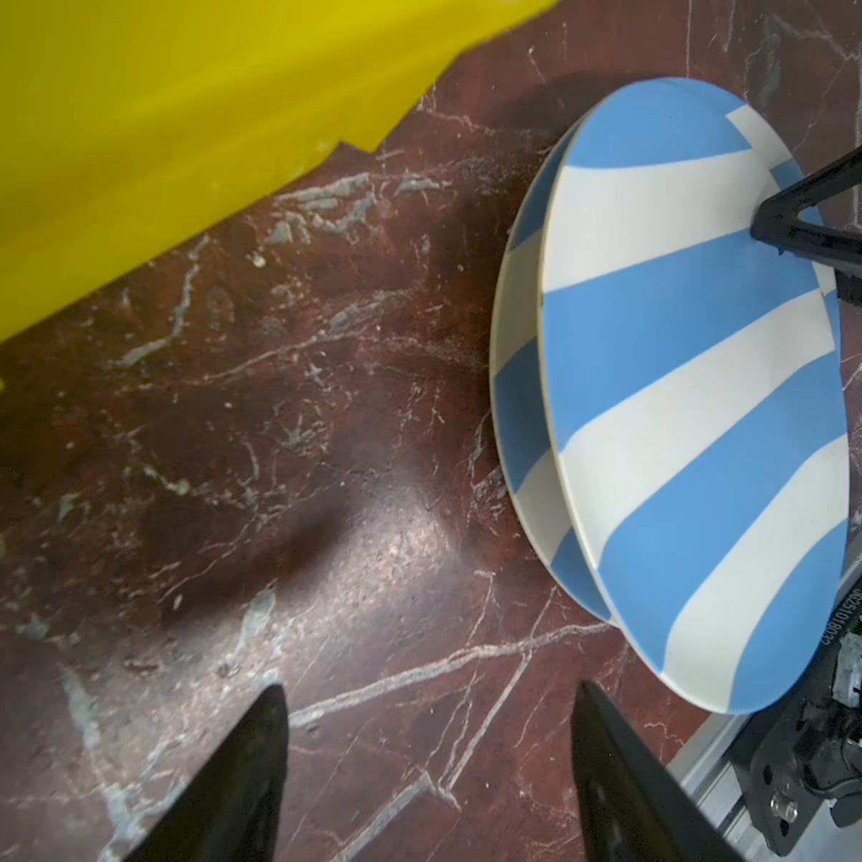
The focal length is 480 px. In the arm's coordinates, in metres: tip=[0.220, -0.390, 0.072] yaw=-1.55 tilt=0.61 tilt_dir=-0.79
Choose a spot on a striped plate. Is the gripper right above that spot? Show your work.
Striped plate: at (696, 414)
Going straight down, the gripper lands at: (337, 599)
Error right in the picture ≈ 0.127 m
Error up in the picture ≈ 0.050 m
Picture right, in the arm's axes = (cos(yaw), sin(yaw)) = (cos(-1.55), sin(-1.55)) = (0.021, -1.000)
Picture up, in the arm's axes = (-sin(yaw), cos(yaw)) = (1.000, 0.021)
Move = error right × picture right + error up × picture up = 0.127 × (0.021, -1.000) + 0.050 × (1.000, 0.021) = (0.053, -0.126) m
Target = tip + move = (0.220, -0.390) + (0.053, -0.126) = (0.273, -0.516) m
Distance to move = √(0.053² + (-0.126)²) = 0.137 m
Lined up (within 0.02 m)? 0.137 ≥ 0.02, so no
